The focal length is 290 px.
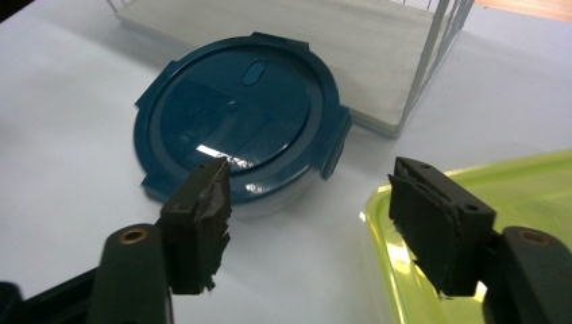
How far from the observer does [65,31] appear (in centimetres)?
39.9

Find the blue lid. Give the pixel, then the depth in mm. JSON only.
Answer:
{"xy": [243, 115], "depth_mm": 196}

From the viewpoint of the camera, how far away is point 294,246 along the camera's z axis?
0.221 m

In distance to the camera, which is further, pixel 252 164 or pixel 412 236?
pixel 252 164

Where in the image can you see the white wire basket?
(337,41)

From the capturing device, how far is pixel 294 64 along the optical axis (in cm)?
21.7

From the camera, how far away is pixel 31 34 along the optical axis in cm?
40.5

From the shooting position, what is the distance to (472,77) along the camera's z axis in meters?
0.273

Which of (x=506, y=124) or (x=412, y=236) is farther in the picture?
(x=506, y=124)

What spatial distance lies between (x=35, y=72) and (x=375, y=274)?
45.1cm

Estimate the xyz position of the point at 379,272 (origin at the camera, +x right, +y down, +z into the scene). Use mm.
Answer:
(66, 76, 204)

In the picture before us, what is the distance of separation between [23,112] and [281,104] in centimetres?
32.7

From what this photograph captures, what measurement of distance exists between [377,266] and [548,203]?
132 millimetres

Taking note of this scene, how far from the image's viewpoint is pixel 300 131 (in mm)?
186

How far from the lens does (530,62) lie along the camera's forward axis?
10.72 inches

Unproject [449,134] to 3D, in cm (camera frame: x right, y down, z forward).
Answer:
(14.1, -2.4, 24.8)

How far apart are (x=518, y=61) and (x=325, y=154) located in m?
0.237

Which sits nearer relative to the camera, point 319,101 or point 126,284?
point 126,284

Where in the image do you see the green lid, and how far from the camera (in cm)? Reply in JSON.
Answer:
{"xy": [538, 182], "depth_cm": 21.0}

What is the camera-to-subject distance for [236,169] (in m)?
0.178
